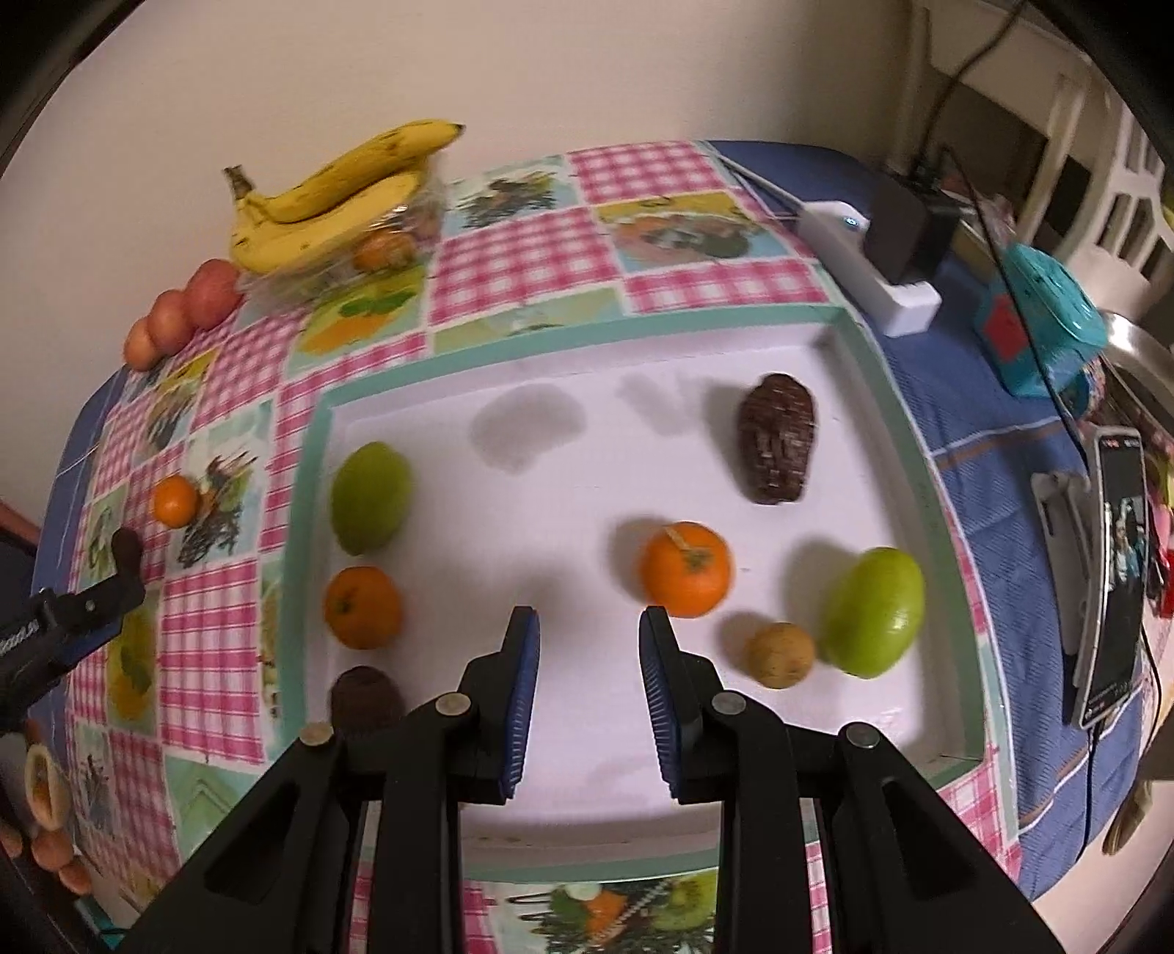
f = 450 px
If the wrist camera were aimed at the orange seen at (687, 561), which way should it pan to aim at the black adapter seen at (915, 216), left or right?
right
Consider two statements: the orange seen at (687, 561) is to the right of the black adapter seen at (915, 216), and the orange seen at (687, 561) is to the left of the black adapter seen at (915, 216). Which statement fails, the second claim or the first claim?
the first claim
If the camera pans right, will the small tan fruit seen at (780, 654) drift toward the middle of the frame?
yes
